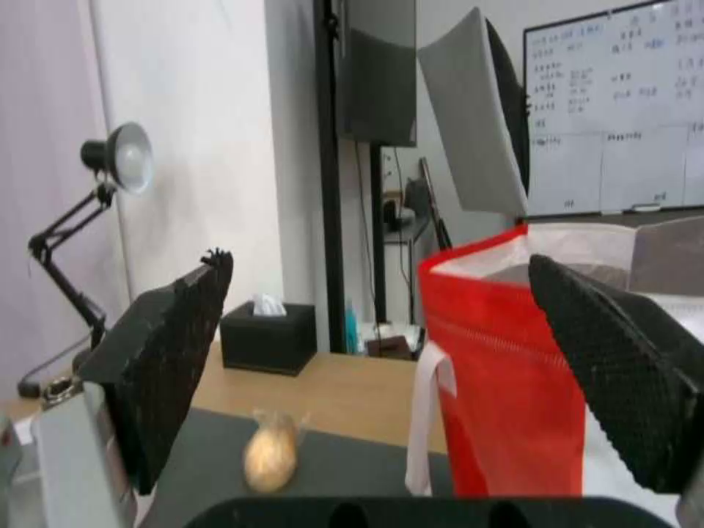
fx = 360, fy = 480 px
**Which would the camera see as farther away: the spot at (565, 204) or the spot at (289, 315)? Answer in JSON.**
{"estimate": "spot at (565, 204)"}

**For the spot at (78, 34) and the spot at (276, 373), whose distance to the camera is larger? Answer in JSON.**
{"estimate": "spot at (78, 34)"}

**Of the spot at (100, 28) and the spot at (120, 178), which sits deeper in the scene? Answer in JSON.**
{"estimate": "spot at (100, 28)"}

**How far is the spot at (100, 28) from the spot at (289, 315) in metres? No need to be exact. Answer in JSON.**
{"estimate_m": 0.83}

**How far would I have to move to get from the spot at (78, 34) to the spot at (276, 373) in a straight line in metres? No need to be exact. Answer in JSON.**
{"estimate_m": 0.94}

**What's the range from the camera to the spot at (524, 51) in metres? No need to be exact. Answer in JSON.**
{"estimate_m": 2.51}

**How distant is the spot at (120, 178) from the spot at (524, 51) in metres? No need to be exact. Answer in JSON.**
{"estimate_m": 2.63}

